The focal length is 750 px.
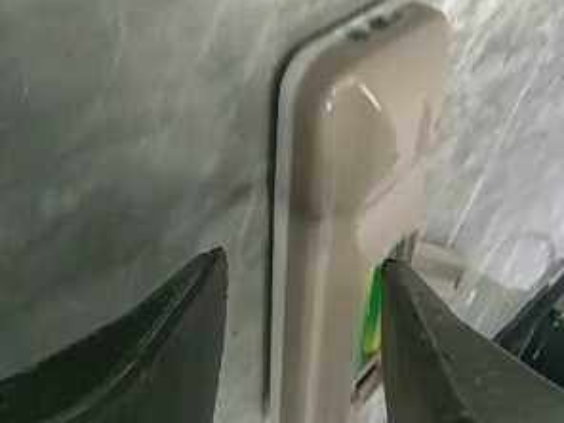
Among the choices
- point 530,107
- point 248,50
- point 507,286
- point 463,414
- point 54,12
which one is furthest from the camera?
point 507,286

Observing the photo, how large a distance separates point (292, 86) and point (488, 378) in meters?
0.08

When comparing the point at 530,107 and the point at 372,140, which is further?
the point at 530,107

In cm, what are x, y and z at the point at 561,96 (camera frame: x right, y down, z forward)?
(13.2, -5.4, 34.2)

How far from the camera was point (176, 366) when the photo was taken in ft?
0.34

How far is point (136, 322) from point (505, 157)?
0.24m

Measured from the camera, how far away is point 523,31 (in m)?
0.26

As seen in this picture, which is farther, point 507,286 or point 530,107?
point 507,286

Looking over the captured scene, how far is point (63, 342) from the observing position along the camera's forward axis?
139 mm

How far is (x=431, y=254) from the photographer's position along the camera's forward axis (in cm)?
27.2

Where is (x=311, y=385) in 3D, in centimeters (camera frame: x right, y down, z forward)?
(0.8, 4.5, 19.4)

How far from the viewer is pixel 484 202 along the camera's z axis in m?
0.32

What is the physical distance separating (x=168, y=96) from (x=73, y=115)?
0.065 feet

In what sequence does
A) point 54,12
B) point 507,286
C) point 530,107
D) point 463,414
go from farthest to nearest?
1. point 507,286
2. point 530,107
3. point 54,12
4. point 463,414

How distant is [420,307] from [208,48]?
0.06 metres

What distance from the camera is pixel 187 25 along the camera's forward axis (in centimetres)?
12.5

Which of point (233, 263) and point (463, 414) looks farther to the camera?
point (233, 263)

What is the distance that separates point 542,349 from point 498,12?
1.186 feet

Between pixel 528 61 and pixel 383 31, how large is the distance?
146 millimetres

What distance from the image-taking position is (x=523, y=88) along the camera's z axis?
0.950 ft

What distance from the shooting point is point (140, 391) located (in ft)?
0.28

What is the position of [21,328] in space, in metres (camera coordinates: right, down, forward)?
(-0.043, 0.019, 0.128)

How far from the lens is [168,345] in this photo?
0.10m
